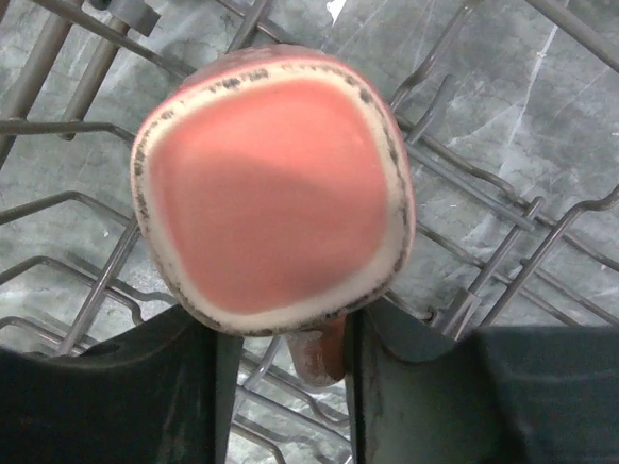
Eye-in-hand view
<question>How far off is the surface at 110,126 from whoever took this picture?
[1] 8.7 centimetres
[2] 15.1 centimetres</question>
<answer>[2] 15.1 centimetres</answer>
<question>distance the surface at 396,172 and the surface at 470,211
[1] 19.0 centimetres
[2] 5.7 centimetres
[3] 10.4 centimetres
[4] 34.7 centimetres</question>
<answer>[3] 10.4 centimetres</answer>
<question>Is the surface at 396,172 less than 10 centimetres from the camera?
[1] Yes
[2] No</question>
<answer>[1] Yes</answer>
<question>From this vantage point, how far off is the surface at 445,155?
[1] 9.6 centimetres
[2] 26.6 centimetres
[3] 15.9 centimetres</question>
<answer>[3] 15.9 centimetres</answer>
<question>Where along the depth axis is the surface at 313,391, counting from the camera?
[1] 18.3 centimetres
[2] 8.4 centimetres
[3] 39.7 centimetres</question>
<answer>[1] 18.3 centimetres</answer>
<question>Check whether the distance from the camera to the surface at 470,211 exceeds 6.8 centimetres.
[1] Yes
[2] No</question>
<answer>[1] Yes</answer>
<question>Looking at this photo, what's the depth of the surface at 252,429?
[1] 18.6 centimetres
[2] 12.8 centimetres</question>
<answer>[1] 18.6 centimetres</answer>
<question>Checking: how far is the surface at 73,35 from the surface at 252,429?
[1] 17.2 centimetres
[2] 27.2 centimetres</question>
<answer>[1] 17.2 centimetres</answer>
